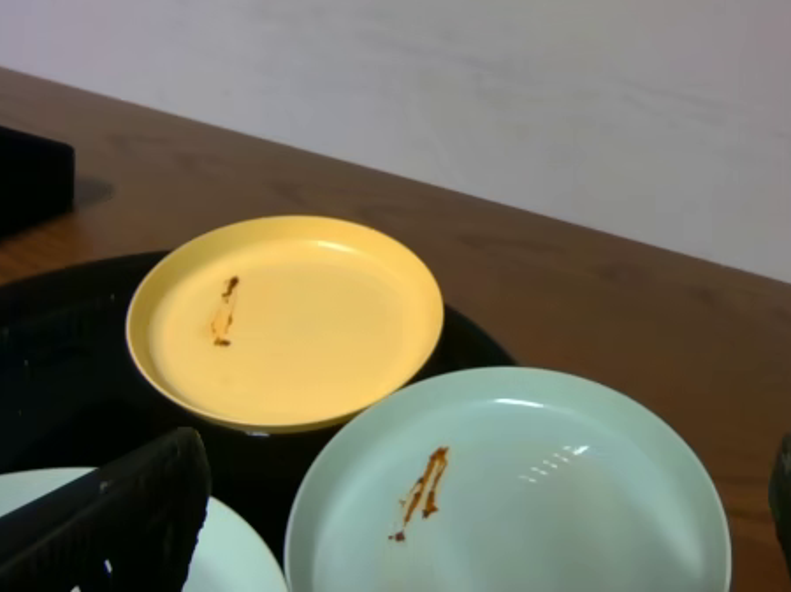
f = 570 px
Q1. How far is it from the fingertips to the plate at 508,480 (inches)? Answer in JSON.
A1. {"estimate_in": 8.0}

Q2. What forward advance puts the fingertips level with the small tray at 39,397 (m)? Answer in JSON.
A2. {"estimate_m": 0.167}

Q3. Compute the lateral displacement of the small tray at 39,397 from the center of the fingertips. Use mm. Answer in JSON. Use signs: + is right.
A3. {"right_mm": -231}

